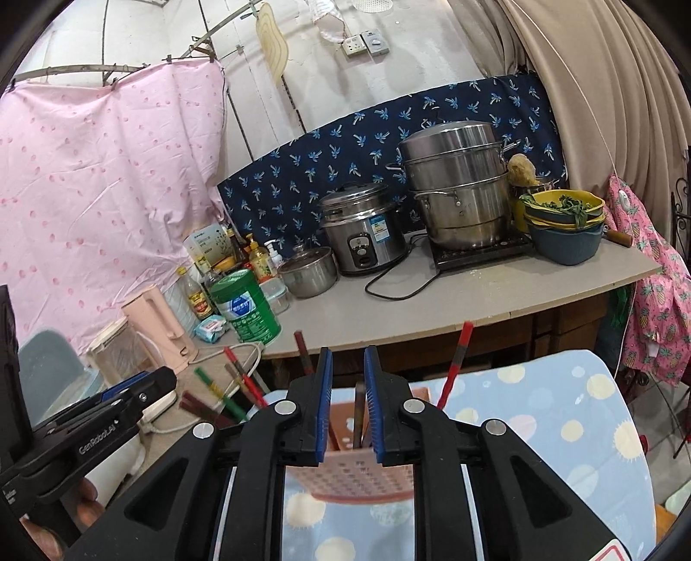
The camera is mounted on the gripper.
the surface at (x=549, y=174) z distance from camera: 0.668 metres
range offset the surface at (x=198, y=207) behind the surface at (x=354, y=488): 0.731 metres
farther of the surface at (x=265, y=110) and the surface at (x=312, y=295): The surface at (x=265, y=110)
